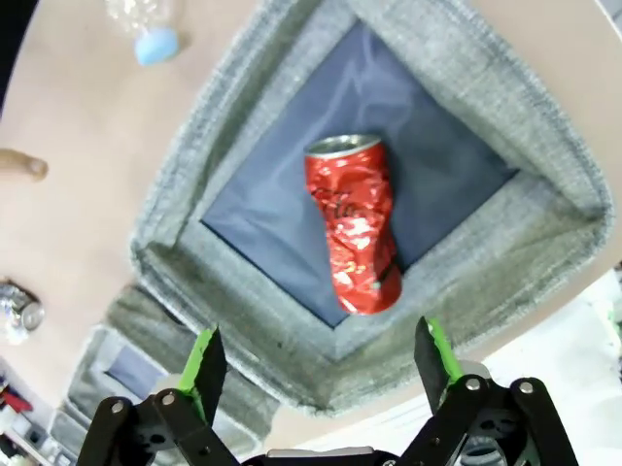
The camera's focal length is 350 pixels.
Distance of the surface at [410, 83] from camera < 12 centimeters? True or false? false
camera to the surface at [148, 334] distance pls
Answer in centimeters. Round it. about 32 centimeters
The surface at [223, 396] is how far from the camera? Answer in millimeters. about 336 millimeters
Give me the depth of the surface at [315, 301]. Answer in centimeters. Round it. about 31 centimeters
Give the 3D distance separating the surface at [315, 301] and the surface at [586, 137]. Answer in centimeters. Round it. about 27 centimeters
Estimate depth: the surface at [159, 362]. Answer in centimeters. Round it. about 31 centimeters
